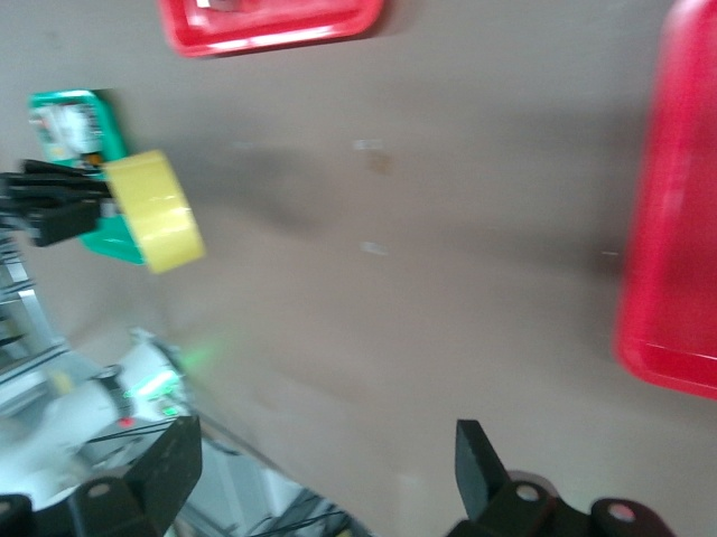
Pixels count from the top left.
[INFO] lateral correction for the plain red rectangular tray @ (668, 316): 29.5 cm to the right
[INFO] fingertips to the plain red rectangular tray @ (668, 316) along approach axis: 22.9 cm
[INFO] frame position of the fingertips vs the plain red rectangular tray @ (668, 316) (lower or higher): lower
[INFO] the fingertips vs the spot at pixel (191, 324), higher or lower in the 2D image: lower
